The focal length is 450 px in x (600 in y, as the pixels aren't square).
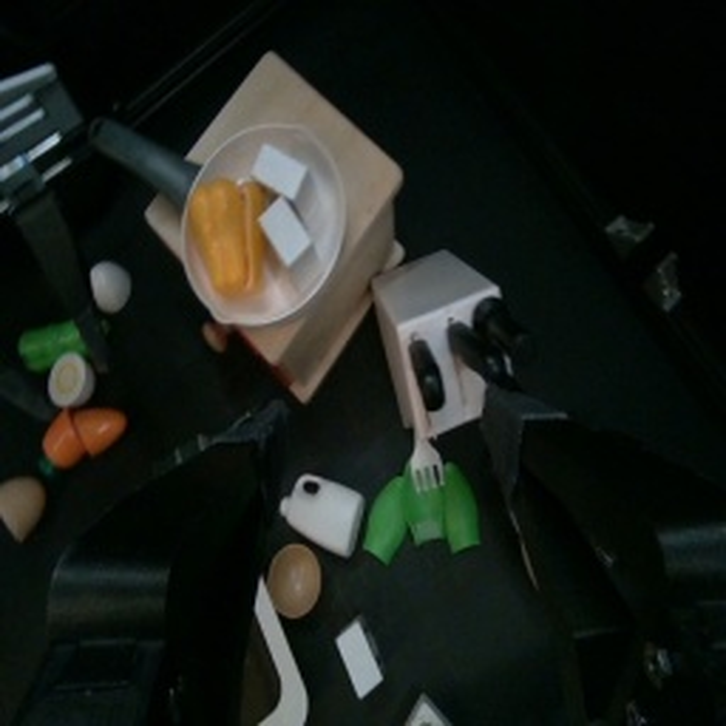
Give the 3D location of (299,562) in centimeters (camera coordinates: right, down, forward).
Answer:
(-5.6, 12.9, 37.9)

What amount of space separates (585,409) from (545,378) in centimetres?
4.2

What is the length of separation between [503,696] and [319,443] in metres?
0.225

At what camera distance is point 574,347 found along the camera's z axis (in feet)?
1.409

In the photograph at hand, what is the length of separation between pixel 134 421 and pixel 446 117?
41.1cm

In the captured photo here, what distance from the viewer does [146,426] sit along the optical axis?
17.40 inches

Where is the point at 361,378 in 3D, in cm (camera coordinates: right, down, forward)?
(-0.4, 1.3, 43.7)

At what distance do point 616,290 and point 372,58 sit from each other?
334 millimetres

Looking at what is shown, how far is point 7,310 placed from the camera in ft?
1.600

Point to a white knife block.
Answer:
[421,307]

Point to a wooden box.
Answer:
(336, 313)

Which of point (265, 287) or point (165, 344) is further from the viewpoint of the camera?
point (165, 344)

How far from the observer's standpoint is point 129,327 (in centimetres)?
46.9

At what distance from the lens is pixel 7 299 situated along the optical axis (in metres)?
0.491

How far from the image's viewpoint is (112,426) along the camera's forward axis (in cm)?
42.3

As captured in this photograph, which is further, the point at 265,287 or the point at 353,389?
the point at 353,389

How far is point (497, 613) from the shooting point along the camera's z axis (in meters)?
0.379

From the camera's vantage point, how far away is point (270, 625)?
354mm
